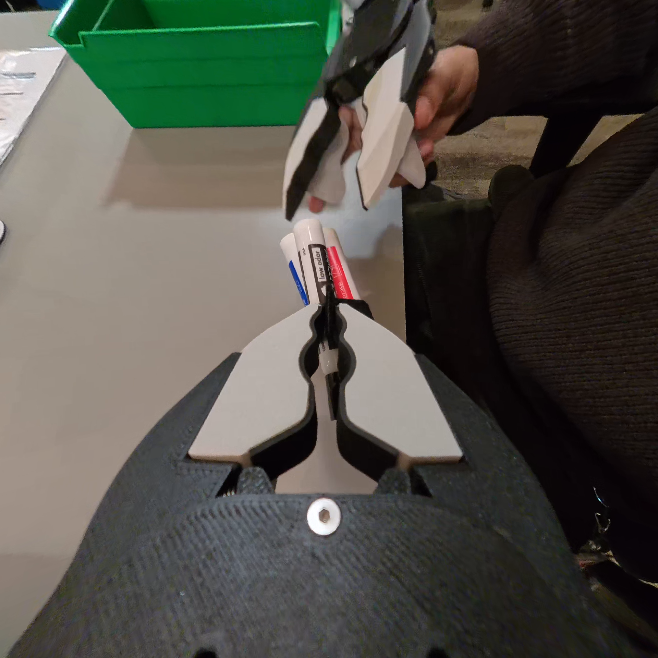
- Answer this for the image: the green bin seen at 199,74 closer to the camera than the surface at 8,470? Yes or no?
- no
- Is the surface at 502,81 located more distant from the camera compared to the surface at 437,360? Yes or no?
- no
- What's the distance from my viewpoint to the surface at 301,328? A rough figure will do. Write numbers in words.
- eleven centimetres
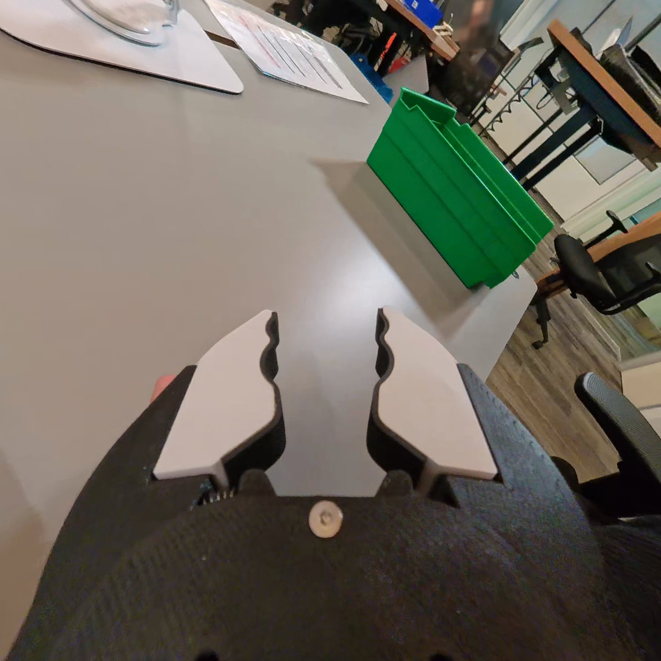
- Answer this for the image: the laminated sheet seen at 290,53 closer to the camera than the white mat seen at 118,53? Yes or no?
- no
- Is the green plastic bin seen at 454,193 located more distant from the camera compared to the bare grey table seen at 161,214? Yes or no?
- yes
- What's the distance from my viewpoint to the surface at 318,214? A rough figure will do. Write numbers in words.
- thirty-two centimetres
